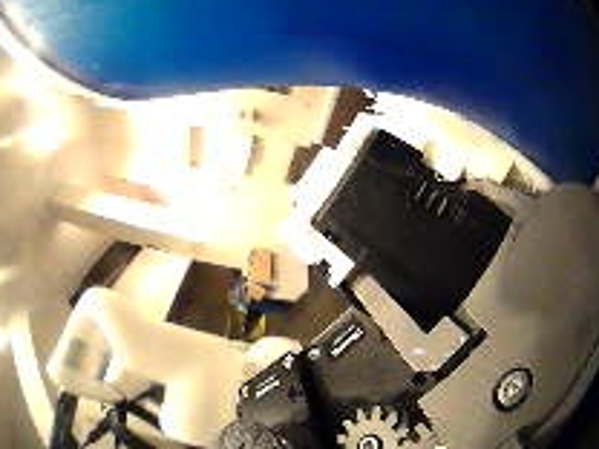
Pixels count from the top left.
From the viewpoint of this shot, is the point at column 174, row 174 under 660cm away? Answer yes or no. Yes
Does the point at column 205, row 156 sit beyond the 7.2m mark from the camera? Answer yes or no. No
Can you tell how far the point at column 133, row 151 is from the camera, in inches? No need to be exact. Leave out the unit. 101
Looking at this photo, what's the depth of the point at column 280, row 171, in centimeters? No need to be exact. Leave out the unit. 332
